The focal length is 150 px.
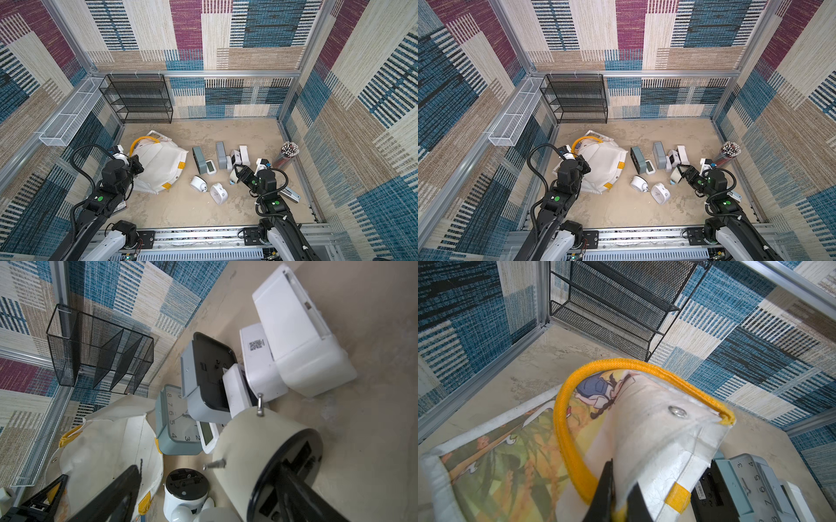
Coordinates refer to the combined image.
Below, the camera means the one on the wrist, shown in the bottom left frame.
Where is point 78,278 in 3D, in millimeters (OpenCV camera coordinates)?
(-410, -327, 455)

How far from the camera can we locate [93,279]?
462 millimetres

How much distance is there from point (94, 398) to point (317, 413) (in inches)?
37.97

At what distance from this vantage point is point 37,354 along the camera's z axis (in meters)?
0.677

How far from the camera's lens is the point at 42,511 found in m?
0.329

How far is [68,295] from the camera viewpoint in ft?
1.487

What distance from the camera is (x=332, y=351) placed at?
0.393 ft

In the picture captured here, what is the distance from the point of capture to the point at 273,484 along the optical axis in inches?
3.43

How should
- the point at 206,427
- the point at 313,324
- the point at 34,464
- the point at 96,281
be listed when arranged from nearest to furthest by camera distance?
1. the point at 313,324
2. the point at 206,427
3. the point at 96,281
4. the point at 34,464

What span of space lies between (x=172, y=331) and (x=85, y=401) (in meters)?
0.569

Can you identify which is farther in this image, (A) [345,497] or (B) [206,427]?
(B) [206,427]

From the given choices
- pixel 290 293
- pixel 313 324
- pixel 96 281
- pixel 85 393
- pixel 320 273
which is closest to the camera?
pixel 313 324

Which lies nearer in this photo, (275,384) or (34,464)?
(275,384)

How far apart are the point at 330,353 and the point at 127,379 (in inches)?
38.71

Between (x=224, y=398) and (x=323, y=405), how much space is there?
0.119 meters

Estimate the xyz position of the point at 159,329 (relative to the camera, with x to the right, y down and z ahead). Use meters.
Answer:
(-0.217, -0.252, 0.644)

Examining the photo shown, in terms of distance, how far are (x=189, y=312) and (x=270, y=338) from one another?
513 mm

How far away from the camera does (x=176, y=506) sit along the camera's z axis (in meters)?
0.246

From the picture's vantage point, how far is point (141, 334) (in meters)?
0.610

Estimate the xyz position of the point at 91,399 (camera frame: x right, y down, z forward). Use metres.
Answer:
(-0.623, 0.041, 0.775)

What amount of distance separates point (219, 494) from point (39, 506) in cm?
41.6

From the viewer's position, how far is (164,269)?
0.461 metres

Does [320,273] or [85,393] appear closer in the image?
[320,273]
